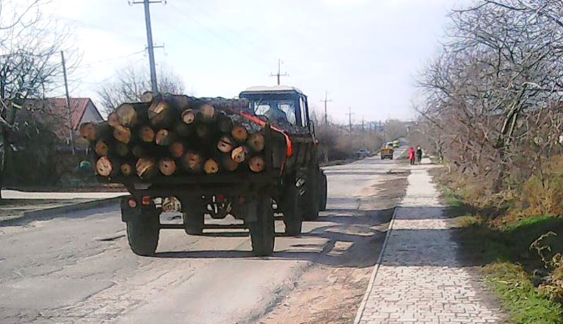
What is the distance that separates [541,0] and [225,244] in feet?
22.3

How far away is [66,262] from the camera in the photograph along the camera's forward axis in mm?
10812

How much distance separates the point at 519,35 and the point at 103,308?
829 cm

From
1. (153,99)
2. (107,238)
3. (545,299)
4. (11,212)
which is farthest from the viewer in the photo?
(11,212)

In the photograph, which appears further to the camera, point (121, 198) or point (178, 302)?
point (121, 198)

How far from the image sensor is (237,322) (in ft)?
23.7

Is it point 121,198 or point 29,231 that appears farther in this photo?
point 29,231

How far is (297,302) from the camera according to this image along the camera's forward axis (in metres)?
8.23

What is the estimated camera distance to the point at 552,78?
440 inches

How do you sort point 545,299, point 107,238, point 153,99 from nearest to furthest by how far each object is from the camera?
1. point 545,299
2. point 153,99
3. point 107,238

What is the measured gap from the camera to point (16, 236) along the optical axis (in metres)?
14.3

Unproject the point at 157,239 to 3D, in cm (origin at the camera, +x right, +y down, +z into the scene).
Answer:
(-210, 131, 1139)

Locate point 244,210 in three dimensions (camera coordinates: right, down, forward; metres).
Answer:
(-0.57, 0.75, 10.53)

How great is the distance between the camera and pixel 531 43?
11273 mm

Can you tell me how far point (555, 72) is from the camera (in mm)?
11133

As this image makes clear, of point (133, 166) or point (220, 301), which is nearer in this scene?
point (220, 301)

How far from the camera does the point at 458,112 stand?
21.5m

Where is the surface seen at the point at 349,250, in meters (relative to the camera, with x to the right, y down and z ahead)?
(1.22, 1.60, 12.09)

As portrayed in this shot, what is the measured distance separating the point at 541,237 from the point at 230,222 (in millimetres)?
7420

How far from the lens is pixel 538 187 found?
14.6 m

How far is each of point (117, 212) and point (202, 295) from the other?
11.4 m

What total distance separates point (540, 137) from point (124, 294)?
29.4ft

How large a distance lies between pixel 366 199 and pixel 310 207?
7.56 metres
